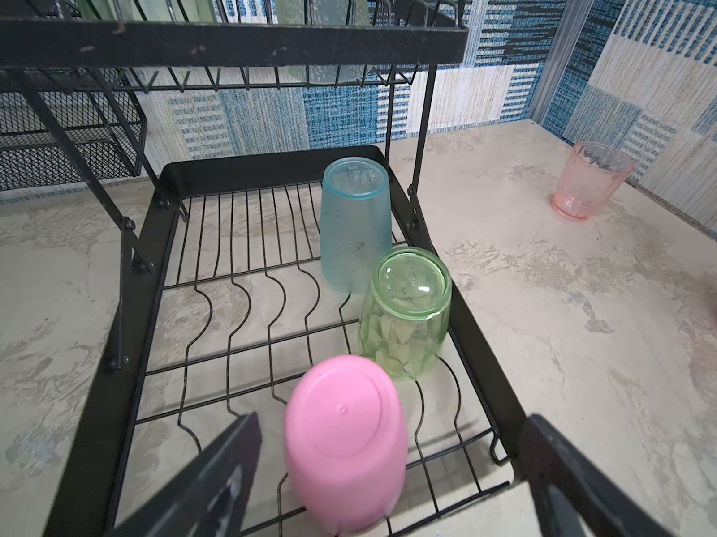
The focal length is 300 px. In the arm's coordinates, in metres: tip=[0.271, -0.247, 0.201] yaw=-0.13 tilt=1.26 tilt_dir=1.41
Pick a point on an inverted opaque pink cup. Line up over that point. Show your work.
Inverted opaque pink cup: pixel (344, 446)
Where the gripper would land: (374, 483)
Error right in the picture ≈ -0.015 m
Error up in the picture ≈ 0.012 m
Picture right, in the arm's axes = (cos(yaw), sin(yaw)) = (cos(-0.13), sin(-0.13)) = (0.992, -0.130)
Picture up, in the arm's axes = (-sin(yaw), cos(yaw)) = (0.130, 0.992)
Move = error right × picture right + error up × picture up = -0.015 × (0.992, -0.130) + 0.012 × (0.130, 0.992) = (-0.013, 0.014) m
Goal = tip + move = (0.271, -0.247) + (-0.013, 0.014) = (0.258, -0.233) m
Length of the move = √((-0.013)² + 0.014²) = 0.019 m
Lined up before moving (within 0.02 m)? 0.019 < 0.02, so yes
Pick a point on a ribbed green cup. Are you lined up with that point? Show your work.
Ribbed green cup: pixel (406, 317)
Where the gripper would land: (374, 483)
Error right in the picture ≈ 0.021 m
Error up in the picture ≈ 0.095 m
Picture right, in the arm's axes = (cos(yaw), sin(yaw)) = (cos(-0.13), sin(-0.13)) = (0.992, -0.130)
Picture up, in the arm's axes = (-sin(yaw), cos(yaw)) = (0.130, 0.992)
Move = error right × picture right + error up × picture up = 0.021 × (0.992, -0.130) + 0.095 × (0.130, 0.992) = (0.033, 0.092) m
Goal = tip + move = (0.271, -0.247) + (0.033, 0.092) = (0.304, -0.155) m
Length of the move = √(0.033² + 0.092²) = 0.098 m
Lined up (within 0.02 m)? 0.098 ≥ 0.02, so no
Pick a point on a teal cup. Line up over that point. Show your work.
Teal cup: pixel (356, 223)
Where the gripper would land: (374, 483)
Error right in the picture ≈ -0.020 m
Error up in the picture ≈ 0.180 m
Picture right, in the arm's axes = (cos(yaw), sin(yaw)) = (cos(-0.13), sin(-0.13)) = (0.992, -0.130)
Picture up, in the arm's axes = (-sin(yaw), cos(yaw)) = (0.130, 0.992)
Move = error right × picture right + error up × picture up = -0.020 × (0.992, -0.130) + 0.180 × (0.130, 0.992) = (0.004, 0.181) m
Goal = tip + move = (0.271, -0.247) + (0.004, 0.181) = (0.275, -0.066) m
Length of the move = √(0.004² + 0.181²) = 0.181 m
Lined up before moving (within 0.02 m)? 0.181 ≥ 0.02, so no
